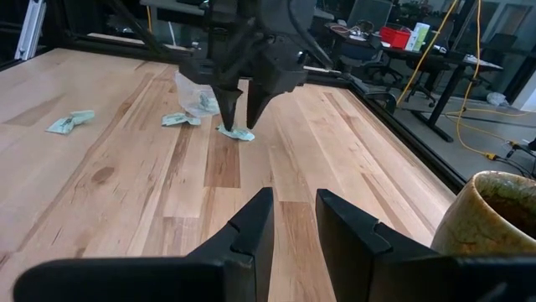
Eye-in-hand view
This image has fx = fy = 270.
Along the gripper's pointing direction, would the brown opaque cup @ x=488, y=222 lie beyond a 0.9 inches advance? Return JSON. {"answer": true}
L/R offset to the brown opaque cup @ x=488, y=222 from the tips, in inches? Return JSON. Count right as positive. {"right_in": 5.2}
